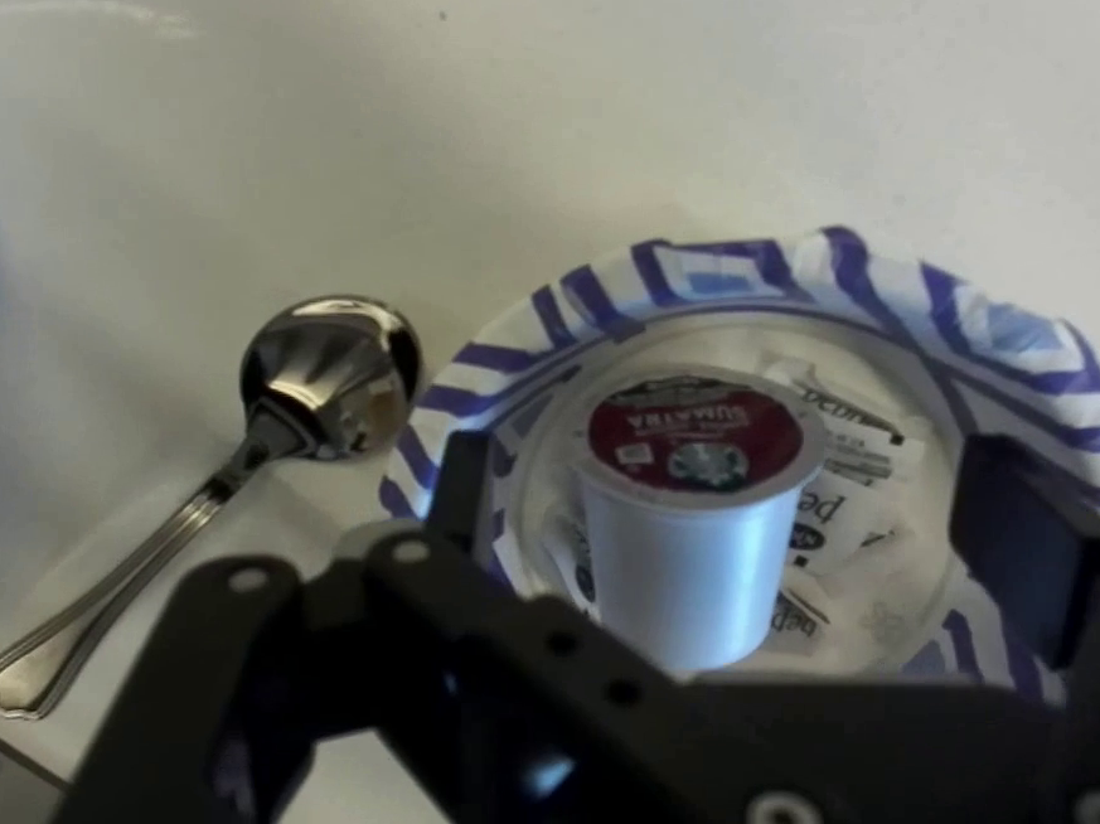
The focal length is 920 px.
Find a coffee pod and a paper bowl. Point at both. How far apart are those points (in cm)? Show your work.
Coffee pod: pixel (691, 560), depth: about 16.8 cm
Paper bowl: pixel (1047, 358), depth: about 15.3 cm
Difference across the image: about 6.8 cm
Depth difference = 16.8 - 15.3 = 1.5 cm
Total distance = sqrt(difference across the image^2 + depth difference^2) = sqrt(6.8^2 + 1.5^2) = 7.0 cm
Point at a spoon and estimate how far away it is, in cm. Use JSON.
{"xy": [328, 384], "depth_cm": 19.2}
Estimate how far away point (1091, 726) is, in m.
0.079
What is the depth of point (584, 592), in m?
0.214
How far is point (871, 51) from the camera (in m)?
0.174
